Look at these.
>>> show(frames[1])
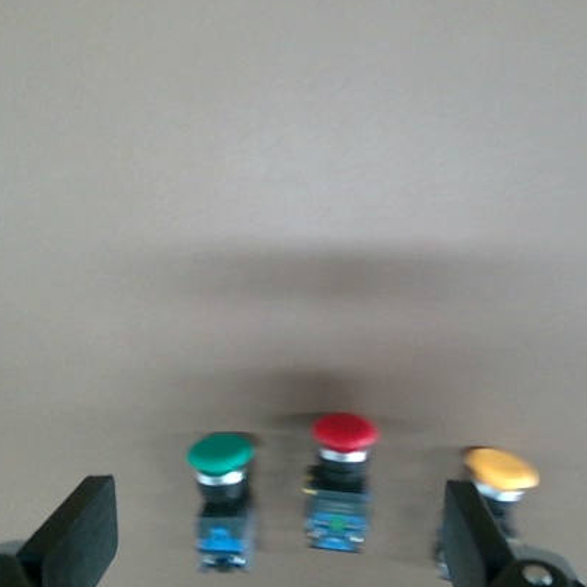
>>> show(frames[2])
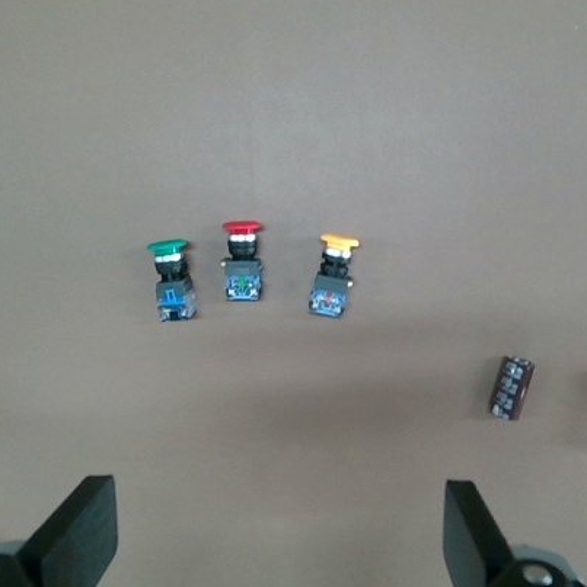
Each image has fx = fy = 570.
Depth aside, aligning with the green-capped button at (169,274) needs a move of 13.6 centimetres left and 2.8 centimetres up.
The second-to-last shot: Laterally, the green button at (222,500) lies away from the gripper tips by 4.8 centimetres left.
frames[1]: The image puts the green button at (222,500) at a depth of 33.9 centimetres.
